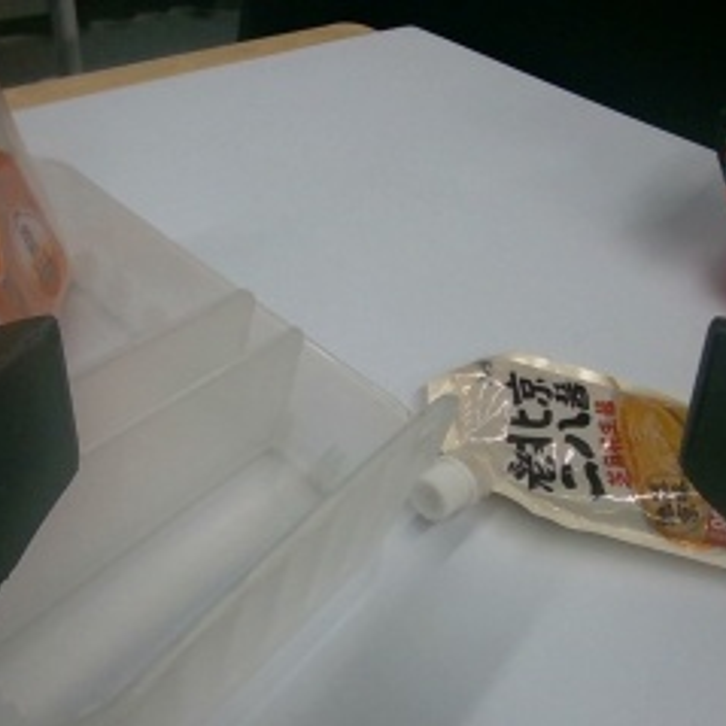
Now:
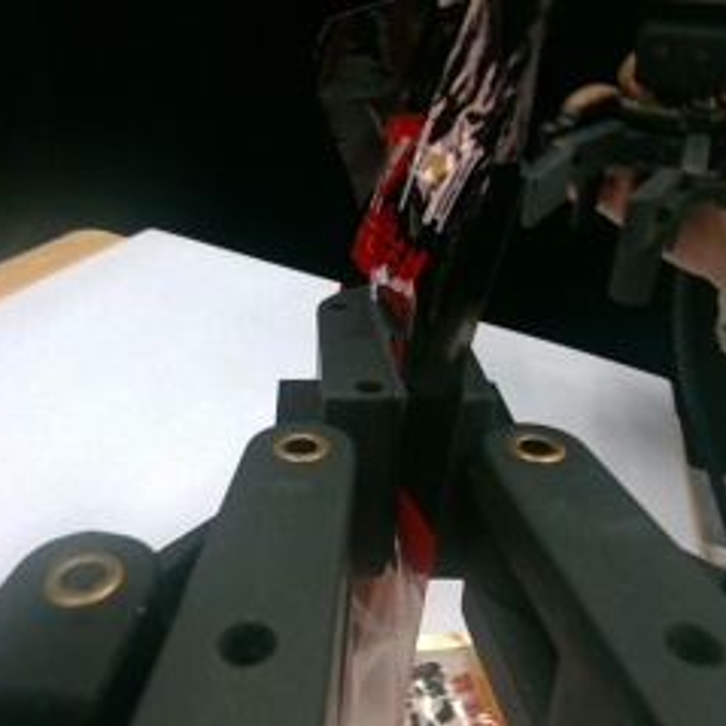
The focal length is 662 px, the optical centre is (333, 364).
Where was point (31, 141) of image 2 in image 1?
out of view
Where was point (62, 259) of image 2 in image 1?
[322, 39]
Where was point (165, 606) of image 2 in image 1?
on the gripper
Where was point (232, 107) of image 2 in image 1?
out of view
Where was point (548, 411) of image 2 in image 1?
out of view
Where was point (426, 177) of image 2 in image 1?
moved
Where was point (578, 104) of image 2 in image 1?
out of view
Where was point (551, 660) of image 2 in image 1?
on the gripper
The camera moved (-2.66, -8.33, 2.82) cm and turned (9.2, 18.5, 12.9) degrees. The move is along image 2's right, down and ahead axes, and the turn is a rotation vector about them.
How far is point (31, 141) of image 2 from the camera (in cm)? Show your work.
In image 1: out of view, so can't triangulate
Estimated depth ≈ 138.4 cm
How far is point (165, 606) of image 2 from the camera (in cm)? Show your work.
In image 1: it moves with the camera, so can't triangulate
Estimated depth ≈ 6.0 cm
